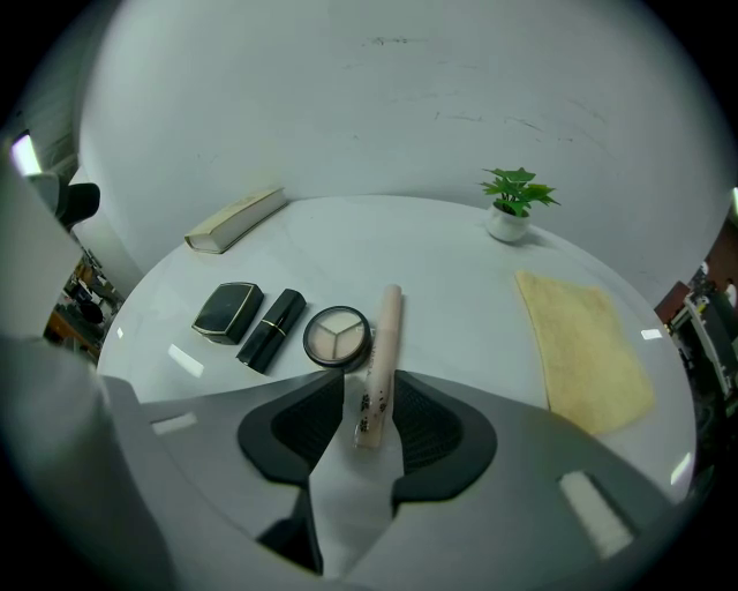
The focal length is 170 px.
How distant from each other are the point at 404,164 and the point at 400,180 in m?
0.035

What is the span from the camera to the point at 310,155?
12.64 inches

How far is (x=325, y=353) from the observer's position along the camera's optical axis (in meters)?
0.113

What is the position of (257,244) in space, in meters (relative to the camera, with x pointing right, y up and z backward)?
(-0.195, 0.080, -0.270)

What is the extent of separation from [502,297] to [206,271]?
16.63 inches

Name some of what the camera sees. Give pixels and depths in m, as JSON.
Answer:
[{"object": "round three-shade palette", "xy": [339, 336], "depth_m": 0.122}, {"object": "black compact", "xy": [227, 312], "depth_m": 0.141}, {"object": "black lipstick", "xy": [273, 330], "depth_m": 0.127}, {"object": "pale pink tube", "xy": [378, 358], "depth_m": 0.113}]

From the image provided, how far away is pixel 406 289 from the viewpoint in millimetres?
167

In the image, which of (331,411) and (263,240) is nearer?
(331,411)

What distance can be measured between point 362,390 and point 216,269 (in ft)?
0.980

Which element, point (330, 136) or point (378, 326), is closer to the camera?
point (378, 326)

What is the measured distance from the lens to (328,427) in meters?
0.082

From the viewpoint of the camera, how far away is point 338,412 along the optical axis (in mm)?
100

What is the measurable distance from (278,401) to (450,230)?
0.271 meters

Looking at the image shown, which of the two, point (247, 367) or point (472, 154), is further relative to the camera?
point (472, 154)

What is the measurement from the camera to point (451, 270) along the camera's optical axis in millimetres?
179

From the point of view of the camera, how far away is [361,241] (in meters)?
0.233

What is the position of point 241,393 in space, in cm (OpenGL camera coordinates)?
(-5.7, -4.6, -6.1)

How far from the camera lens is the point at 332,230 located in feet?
0.870
